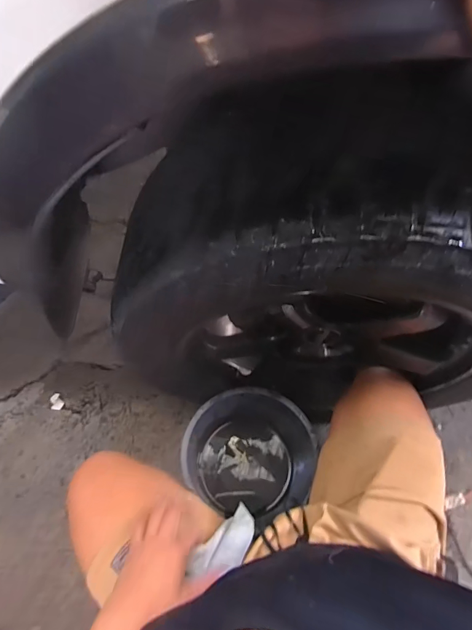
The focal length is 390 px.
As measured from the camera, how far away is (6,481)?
926mm

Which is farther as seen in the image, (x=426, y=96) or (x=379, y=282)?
(x=379, y=282)

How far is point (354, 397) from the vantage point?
0.73 m

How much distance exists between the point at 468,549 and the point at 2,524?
41.78 inches

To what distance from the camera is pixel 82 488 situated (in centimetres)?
66.5

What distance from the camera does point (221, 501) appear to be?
0.88 meters

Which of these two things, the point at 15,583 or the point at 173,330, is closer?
the point at 173,330

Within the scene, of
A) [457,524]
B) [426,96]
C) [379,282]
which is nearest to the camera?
[426,96]

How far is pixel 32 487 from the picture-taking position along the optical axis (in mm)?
925

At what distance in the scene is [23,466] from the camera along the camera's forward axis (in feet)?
3.09

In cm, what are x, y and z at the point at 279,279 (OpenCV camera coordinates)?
(4.9, -4.0, 43.9)

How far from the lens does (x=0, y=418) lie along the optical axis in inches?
38.87

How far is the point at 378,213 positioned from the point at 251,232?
0.13 m

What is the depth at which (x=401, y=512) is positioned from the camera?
0.58 m

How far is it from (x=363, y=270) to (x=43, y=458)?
2.947 feet

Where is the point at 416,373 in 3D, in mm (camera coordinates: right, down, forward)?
(362, 117, 785)

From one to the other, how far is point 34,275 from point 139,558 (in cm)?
43.9

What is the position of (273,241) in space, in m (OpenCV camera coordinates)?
(0.039, -0.077, 0.412)

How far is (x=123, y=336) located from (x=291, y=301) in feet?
0.88

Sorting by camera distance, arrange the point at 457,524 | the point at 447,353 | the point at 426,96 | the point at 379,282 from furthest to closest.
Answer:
1. the point at 457,524
2. the point at 447,353
3. the point at 379,282
4. the point at 426,96

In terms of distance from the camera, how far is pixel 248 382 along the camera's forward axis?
845mm

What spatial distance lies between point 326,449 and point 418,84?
23.07 inches

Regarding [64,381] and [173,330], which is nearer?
[173,330]
